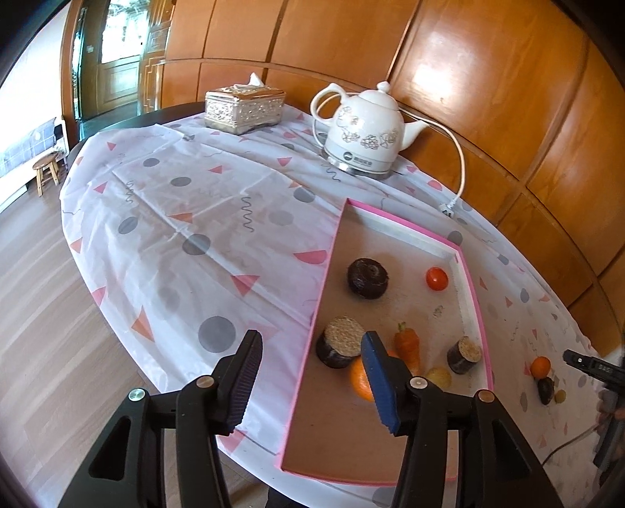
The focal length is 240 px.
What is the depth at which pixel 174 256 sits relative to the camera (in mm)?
212

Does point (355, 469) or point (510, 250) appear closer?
point (355, 469)

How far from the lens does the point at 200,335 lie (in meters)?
0.174

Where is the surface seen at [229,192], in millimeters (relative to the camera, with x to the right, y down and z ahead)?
(-111, -110, 305)

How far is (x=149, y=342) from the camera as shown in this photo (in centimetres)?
17.2

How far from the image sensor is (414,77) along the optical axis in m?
0.372

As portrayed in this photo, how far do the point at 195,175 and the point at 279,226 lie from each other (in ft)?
0.563

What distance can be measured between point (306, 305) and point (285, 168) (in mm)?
273

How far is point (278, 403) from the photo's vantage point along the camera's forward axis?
0.520 ft

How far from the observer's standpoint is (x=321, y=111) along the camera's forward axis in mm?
529

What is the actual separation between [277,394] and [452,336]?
0.658 feet

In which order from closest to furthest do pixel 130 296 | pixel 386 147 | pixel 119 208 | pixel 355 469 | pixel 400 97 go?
1. pixel 355 469
2. pixel 130 296
3. pixel 119 208
4. pixel 386 147
5. pixel 400 97

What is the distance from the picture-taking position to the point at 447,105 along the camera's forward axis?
37.1 cm

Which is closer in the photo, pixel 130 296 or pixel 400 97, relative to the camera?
pixel 130 296

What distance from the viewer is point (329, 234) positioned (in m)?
0.294

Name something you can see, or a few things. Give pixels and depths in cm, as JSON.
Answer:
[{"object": "tomato", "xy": [436, 278], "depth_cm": 26.1}, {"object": "carrot", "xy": [408, 345], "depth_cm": 19.3}, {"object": "pink tray", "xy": [474, 308], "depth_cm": 23.8}, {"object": "desk", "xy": [187, 218], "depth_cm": 25.1}]

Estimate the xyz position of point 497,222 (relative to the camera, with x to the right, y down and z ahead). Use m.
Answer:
(0.458, -0.122, 0.447)

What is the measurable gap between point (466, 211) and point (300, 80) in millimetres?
561
